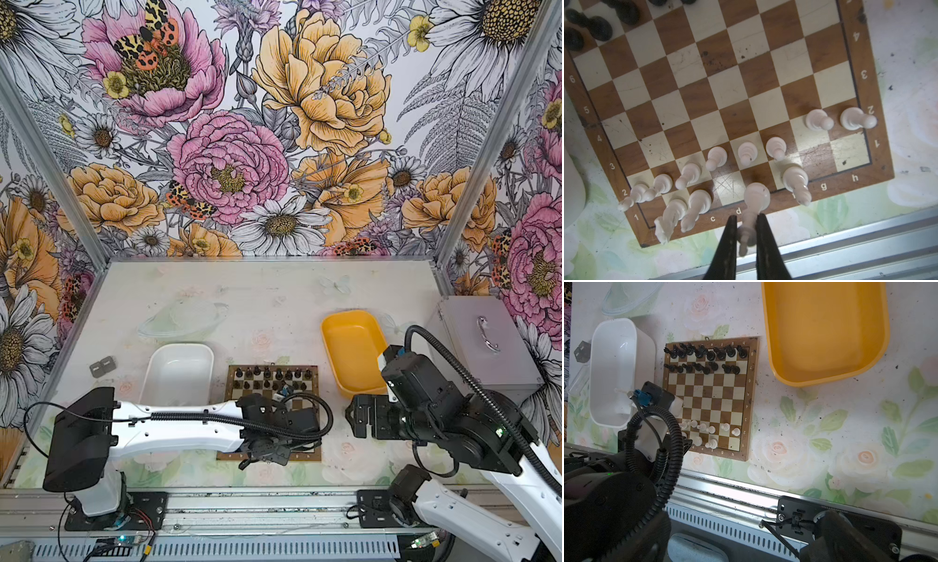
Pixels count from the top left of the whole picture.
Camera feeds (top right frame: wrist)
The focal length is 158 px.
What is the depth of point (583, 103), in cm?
13.6
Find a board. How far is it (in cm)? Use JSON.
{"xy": [723, 92], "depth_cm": 12.5}
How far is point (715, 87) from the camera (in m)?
0.12
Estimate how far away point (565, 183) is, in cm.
14.7
